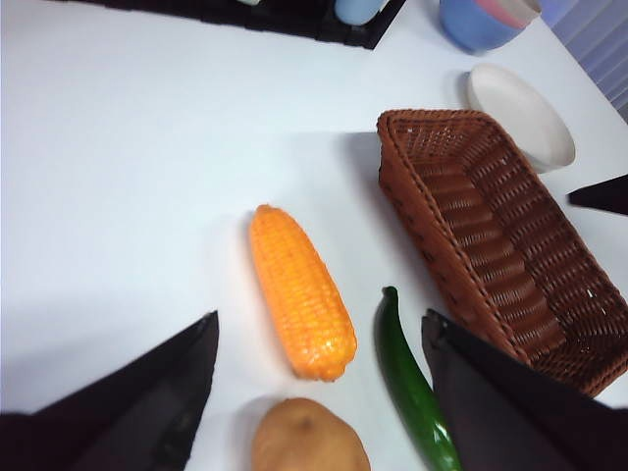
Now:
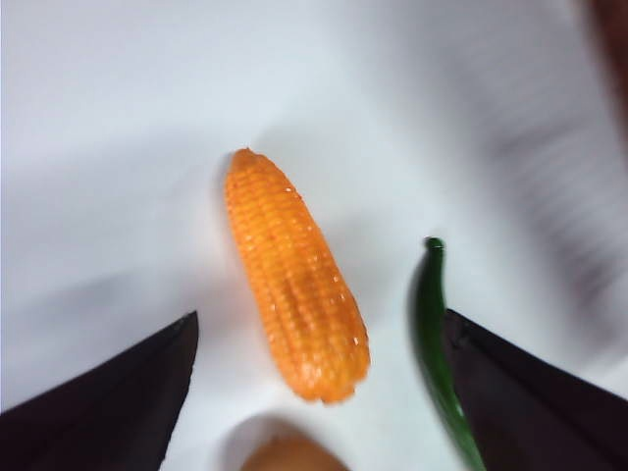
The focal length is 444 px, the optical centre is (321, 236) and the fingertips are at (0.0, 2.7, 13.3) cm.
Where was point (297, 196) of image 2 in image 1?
[304, 234]
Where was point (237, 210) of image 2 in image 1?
[264, 238]
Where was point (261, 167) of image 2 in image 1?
[280, 213]
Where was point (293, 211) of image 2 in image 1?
[304, 240]
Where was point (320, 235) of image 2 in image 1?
[320, 260]
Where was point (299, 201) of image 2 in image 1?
[306, 237]
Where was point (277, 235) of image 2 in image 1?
[293, 254]
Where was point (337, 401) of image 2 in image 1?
[331, 377]
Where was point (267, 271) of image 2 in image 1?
[286, 277]
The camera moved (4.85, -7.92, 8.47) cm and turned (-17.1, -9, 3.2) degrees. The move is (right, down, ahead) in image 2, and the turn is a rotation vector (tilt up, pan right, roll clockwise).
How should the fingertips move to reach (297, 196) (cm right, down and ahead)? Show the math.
Match in image 1: (304, 234)
Lens distortion: small
With the camera's turn undone = (304, 234) rotated by (17.1, 9, -3.2) degrees = (371, 96)
Disparity in y = 96 - 196 = -100 px
Pixels from centre = 96 - 236 = -140 px
Depth = (focal length · move down - pixels from centre · move ahead) / disparity = (444 · (-7.92) - (-140) · 8.47) / (-100) = (-3516.48 - (-1185.8)) / (-100) = -2330.68 / (-100) = 23.3 cm
Right of the camera = (x - centre x) · depth / focal length = (297 - 321) · 23.3 / 444 = -1.3 cm
Down from the camera = (y - centre y) · depth / focal length = (196 - 236) · 23.3 / 444 = -2.1 cm
Offset = (right, down, depth) - fingertips = (-1.3, -2.1, 23.3) - (0.0, 2.7, 13.3) = (-1.3, -4.8, 10.0) cm
Between the fingers? no
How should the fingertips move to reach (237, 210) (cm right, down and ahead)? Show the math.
Match in image 1: (264, 238)
Lens distortion: small
With the camera's turn undone = (264, 238) rotated by (17.1, 9, -3.2) degrees = (330, 103)
Disparity in y = 103 - 210 = -107 px
Pixels from centre = 103 - 236 = -133 px
Depth = (focal length · move down - pixels from centre · move ahead) / disparity = (444 · (-7.92) - (-133) · 8.47) / (-107) = (-3516.48 - (-1126.51)) / (-107) = -2389.97 / (-107) = 22.3 cm
Right of the camera = (x - centre x) · depth / focal length = (237 - 321) · 22.3 / 444 = -4.2 cm
Down from the camera = (y - centre y) · depth / focal length = (210 - 236) · 22.3 / 444 = -1.3 cm
Offset = (right, down, depth) - fingertips = (-4.2, -1.3, 22.3) - (0.0, 2.7, 13.3) = (-4.2, -4.0, 9.0) cm
Between the fingers? no
